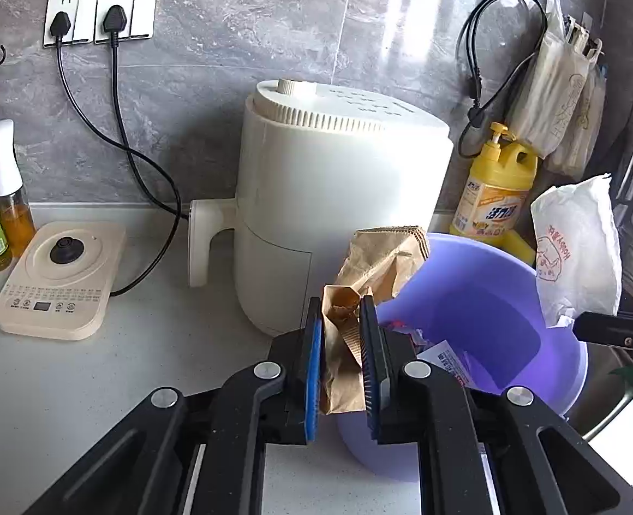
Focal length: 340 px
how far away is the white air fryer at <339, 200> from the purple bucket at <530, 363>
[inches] 8.7in
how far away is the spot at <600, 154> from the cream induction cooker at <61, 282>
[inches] 37.2in
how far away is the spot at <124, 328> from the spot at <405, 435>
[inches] 14.8in
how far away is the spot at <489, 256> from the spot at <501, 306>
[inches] 2.0in
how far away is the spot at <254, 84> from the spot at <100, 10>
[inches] 10.0in
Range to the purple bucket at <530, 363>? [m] 0.240m
